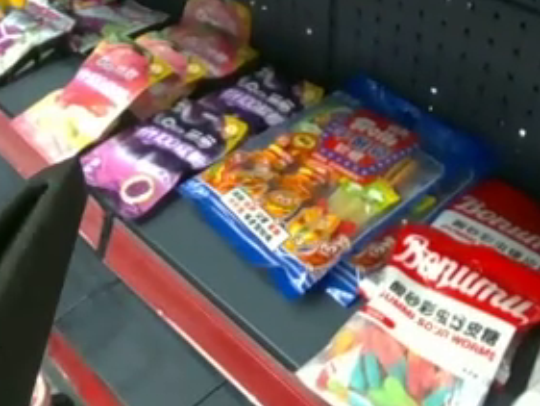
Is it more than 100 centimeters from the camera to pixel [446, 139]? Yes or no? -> no
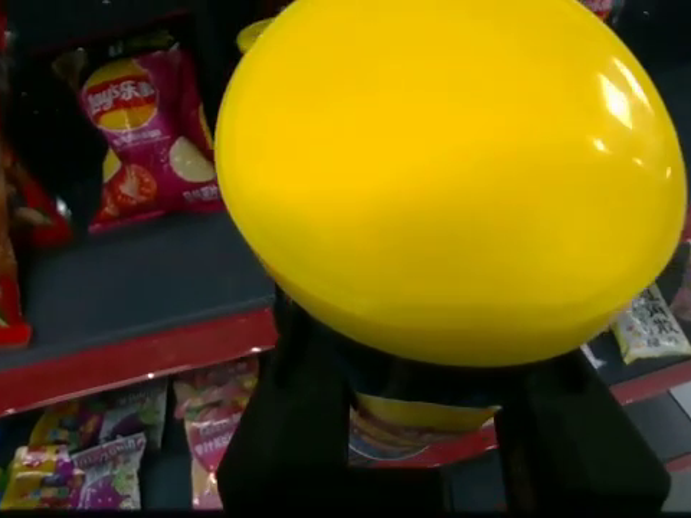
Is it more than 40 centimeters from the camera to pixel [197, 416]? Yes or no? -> yes
